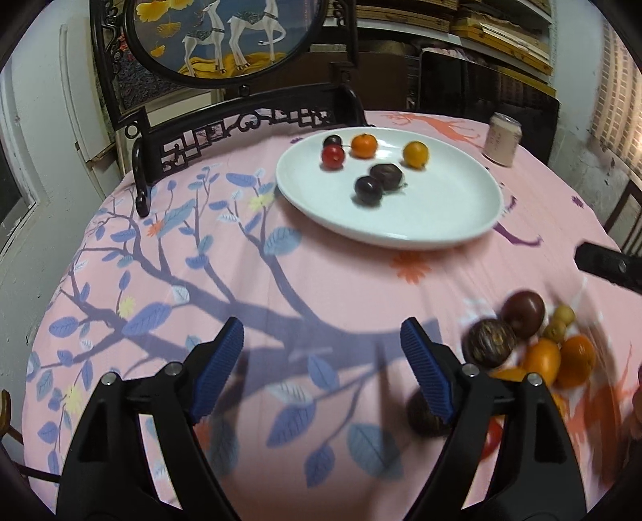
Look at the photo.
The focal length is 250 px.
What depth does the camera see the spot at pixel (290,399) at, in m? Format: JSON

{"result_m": 0.128}

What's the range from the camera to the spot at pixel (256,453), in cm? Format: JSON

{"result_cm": 10.4}

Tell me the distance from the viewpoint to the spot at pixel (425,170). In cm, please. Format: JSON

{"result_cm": 29.5}

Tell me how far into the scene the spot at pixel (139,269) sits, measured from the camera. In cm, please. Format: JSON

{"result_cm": 20.3}

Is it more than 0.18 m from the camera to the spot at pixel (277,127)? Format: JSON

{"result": true}

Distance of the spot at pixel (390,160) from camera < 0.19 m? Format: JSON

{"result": false}

